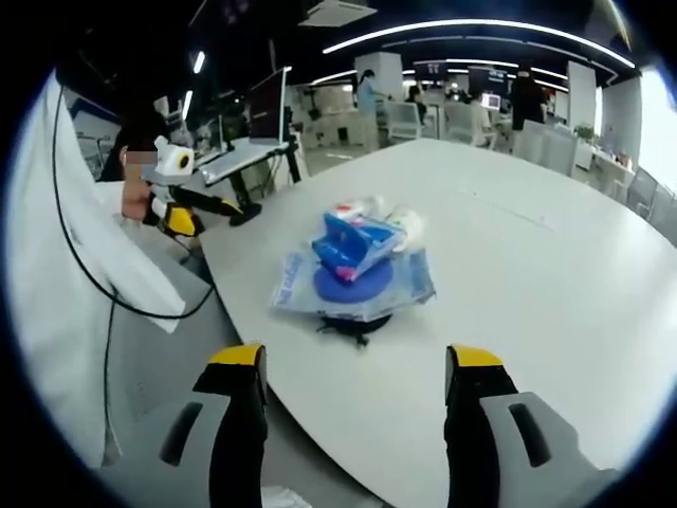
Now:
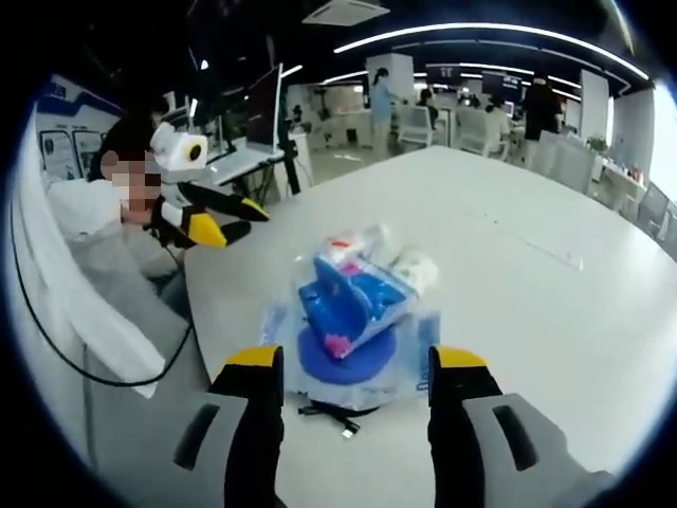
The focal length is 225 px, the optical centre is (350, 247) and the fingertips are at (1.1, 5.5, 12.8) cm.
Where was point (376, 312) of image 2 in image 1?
[375, 242]
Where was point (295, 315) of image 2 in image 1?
[310, 261]
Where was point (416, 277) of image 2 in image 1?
[405, 226]
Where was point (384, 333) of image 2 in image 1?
[383, 262]
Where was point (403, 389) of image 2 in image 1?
[401, 297]
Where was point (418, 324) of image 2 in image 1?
[409, 257]
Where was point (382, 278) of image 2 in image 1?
[378, 226]
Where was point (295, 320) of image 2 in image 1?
[311, 263]
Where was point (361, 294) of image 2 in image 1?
[364, 234]
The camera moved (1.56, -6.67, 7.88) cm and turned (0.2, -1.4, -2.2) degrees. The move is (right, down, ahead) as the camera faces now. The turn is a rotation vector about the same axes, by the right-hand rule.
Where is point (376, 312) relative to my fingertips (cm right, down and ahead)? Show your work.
Match in image 1: (375, 242)
Lens distortion: small
Without the rotation = (375, 242) rotated by (-0.2, 1.4, 2.2) degrees = (381, 244)
Disparity in y = 244 - 312 = -68 px
Pixels from centre = 244 - 247 = -3 px
Depth = (focal length * move down - pixels from centre * move ahead) / disparity = (225 * (-6.67) - (-3) * 7.88) / (-68) = (-1500.75 - (-23.64)) / (-68) = -1477.11 / (-68) = 21.7 cm
Right of the camera ~ 2.6 cm
Down from the camera ~ 6.6 cm
From the fingertips = (right, down, depth) - fingertips = (2.6, 6.6, 21.7) - (1.1, 5.5, 12.8) = (1.5, 1.1, 8.9) cm
Is that point where the fingertips would close? no
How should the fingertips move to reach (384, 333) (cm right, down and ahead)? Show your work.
Match in image 1: (383, 262)
Lens distortion: small
Without the rotation = (383, 262) rotated by (-0.2, 1.4, 2.2) degrees = (388, 264)
Disparity in y = 264 - 333 = -69 px
Pixels from centre = 264 - 247 = 17 px
Depth = (focal length * move down - pixels from centre * move ahead) / disparity = (225 * (-6.67) - 17 * 7.88) / (-69) = (-1500.75 - 133.96) / (-69) = -1634.71 / (-69) = 23.7 cm
Right of the camera ~ 3.8 cm
Down from the camera ~ 9.6 cm
From the fingertips = (right, down, depth) - fingertips = (3.8, 9.6, 23.7) - (1.1, 5.5, 12.8) = (2.7, 4.1, 10.9) cm
Is that point where the fingertips would close? no
